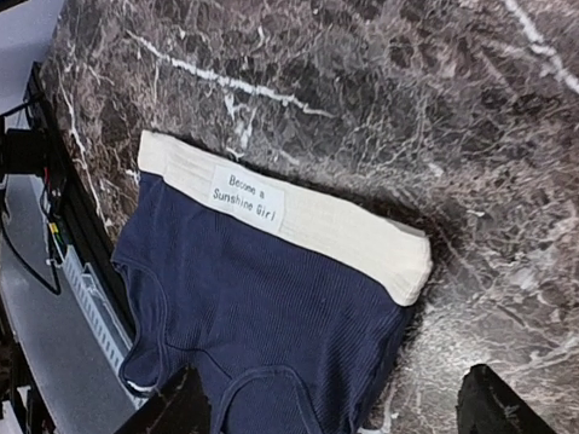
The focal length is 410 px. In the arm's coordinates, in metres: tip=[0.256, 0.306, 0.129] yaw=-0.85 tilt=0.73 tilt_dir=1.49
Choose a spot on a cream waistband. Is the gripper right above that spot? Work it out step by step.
Cream waistband: pixel (388, 252)
Going straight down, the gripper lands at: (461, 311)
Gap right in the image ≈ -0.034 m
Gap up in the image ≈ 0.031 m
Image right, in the arm's axes = (cos(yaw), sin(yaw)) = (cos(-0.85), sin(-0.85)) = (0.660, -0.751)
Image up, in the arm's axes = (-sin(yaw), cos(yaw)) = (0.751, 0.660)
Move = gap right * image right + gap up * image up = -0.034 * (0.660, -0.751) + 0.031 * (0.751, 0.660) = (0.001, 0.046) m
Target = tip + move = (0.256, 0.306) + (0.001, 0.046) = (0.257, 0.352) m
Length of the move = sqrt(0.001^2 + 0.046^2) = 0.046 m
Lined up (within 0.02 m)? 0.046 >= 0.02, so no
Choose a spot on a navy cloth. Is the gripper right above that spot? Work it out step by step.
Navy cloth: pixel (289, 334)
Going straight down, the gripper lands at: (461, 311)
Gap right in the image ≈ -0.109 m
Gap up in the image ≈ -0.025 m
Image right, in the arm's axes = (cos(yaw), sin(yaw)) = (cos(-0.85), sin(-0.85)) = (0.660, -0.751)
Image up, in the arm's axes = (-sin(yaw), cos(yaw)) = (0.751, 0.660)
Move = gap right * image right + gap up * image up = -0.109 * (0.660, -0.751) + (-0.025) * (0.751, 0.660) = (-0.091, 0.065) m
Target = tip + move = (0.256, 0.306) + (-0.091, 0.065) = (0.165, 0.371) m
Length of the move = sqrt((-0.091)^2 + 0.065^2) = 0.112 m
Lined up (within 0.02 m)? 0.112 >= 0.02, so no
